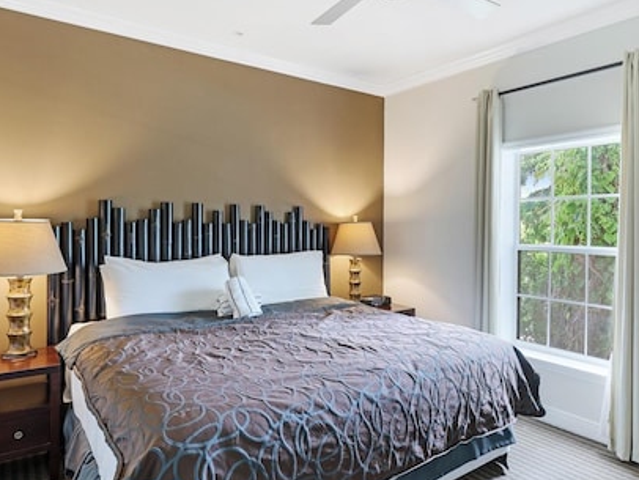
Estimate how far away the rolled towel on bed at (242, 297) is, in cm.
313.7
